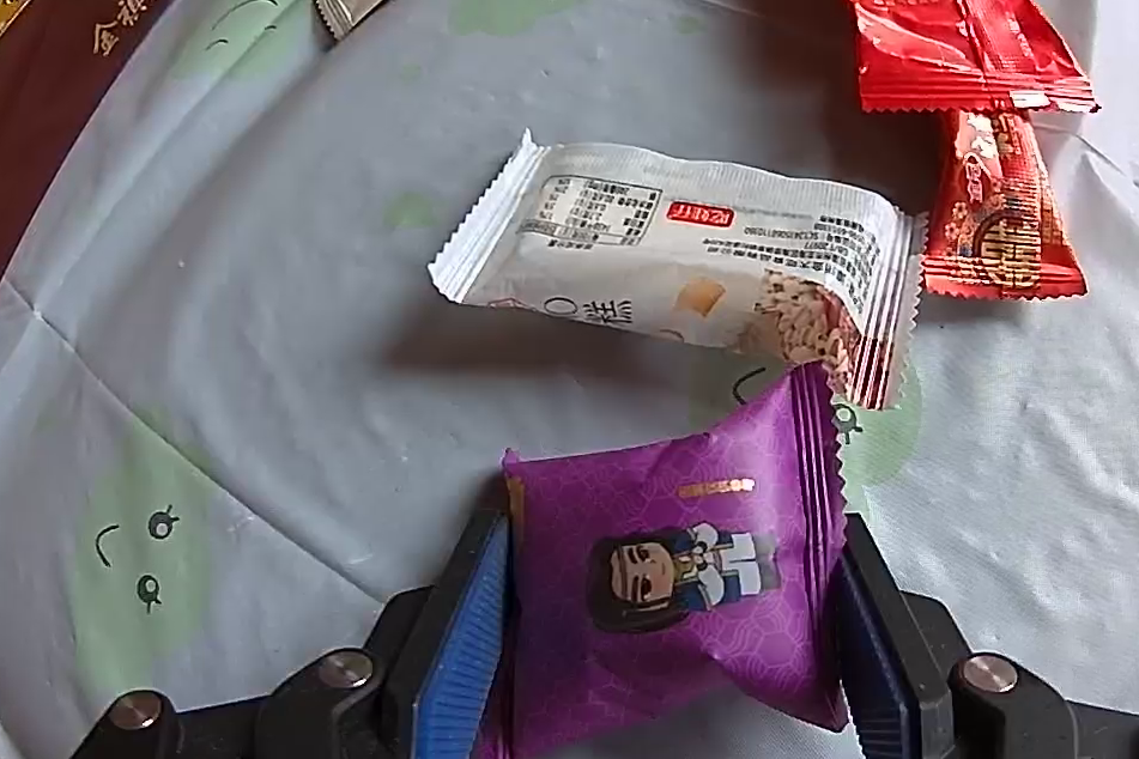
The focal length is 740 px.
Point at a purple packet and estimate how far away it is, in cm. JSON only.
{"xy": [672, 566], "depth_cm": 9.9}
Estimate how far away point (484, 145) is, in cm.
16.6
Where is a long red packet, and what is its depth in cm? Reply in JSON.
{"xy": [999, 242], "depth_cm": 14.1}
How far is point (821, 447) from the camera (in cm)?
11.1
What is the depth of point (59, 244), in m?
0.17
